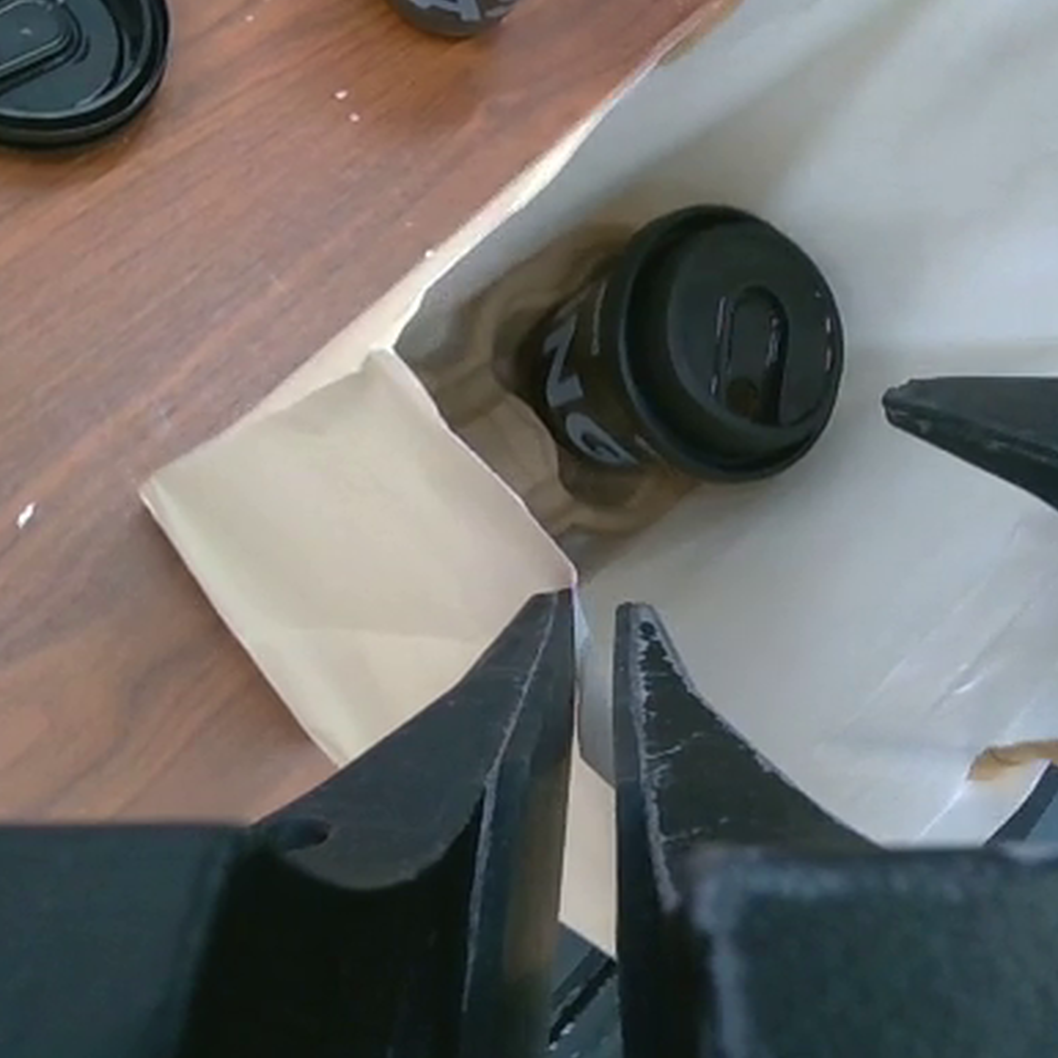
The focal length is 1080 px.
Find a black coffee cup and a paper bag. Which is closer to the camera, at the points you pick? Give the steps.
Black coffee cup: pixel (693, 361), depth ≈ 31.2 cm
Paper bag: pixel (1015, 138), depth ≈ 27.4 cm
Comparison: 27.4 < 31.2
Answer: paper bag
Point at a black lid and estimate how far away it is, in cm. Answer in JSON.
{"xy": [15, 15], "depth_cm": 36.6}
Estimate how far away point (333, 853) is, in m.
0.065
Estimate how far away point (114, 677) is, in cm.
35.7
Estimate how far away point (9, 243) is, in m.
0.369
